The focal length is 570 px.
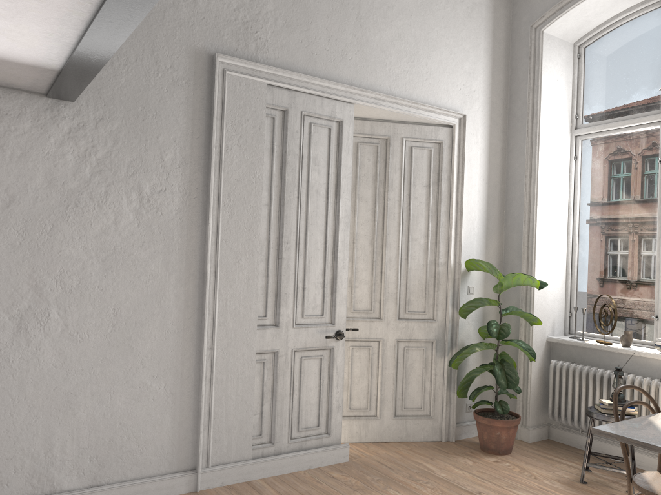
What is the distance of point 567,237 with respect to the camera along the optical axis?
5.44 m

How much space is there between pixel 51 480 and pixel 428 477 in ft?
8.27

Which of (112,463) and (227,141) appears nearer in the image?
(112,463)

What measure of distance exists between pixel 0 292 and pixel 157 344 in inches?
37.5

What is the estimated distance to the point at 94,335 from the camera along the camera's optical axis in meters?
3.47

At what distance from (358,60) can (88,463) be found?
3434 millimetres

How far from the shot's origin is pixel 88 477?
346 cm

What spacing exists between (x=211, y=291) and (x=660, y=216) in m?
3.70

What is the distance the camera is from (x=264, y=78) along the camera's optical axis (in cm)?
407

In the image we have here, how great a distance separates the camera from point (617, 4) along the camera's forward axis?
495 cm

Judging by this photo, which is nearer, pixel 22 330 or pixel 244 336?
pixel 22 330

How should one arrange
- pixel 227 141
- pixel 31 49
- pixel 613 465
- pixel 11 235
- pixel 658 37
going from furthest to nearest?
pixel 658 37 > pixel 613 465 > pixel 227 141 > pixel 11 235 > pixel 31 49

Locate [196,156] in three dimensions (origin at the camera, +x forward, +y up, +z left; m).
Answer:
(3.81, 0.64, 0.89)

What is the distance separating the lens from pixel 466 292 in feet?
17.1

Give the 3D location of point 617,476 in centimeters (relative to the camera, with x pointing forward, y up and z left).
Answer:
(438, -172, -220)

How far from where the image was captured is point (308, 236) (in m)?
4.32

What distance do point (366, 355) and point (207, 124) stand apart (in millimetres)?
2388

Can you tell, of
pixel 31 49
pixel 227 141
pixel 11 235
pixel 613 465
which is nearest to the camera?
pixel 31 49

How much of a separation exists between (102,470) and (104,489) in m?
0.11

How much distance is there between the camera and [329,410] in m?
4.45

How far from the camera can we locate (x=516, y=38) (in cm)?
546

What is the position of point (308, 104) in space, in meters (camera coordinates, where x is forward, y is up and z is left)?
(4.30, 1.12, 0.17)

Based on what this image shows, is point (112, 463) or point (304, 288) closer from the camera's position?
point (112, 463)
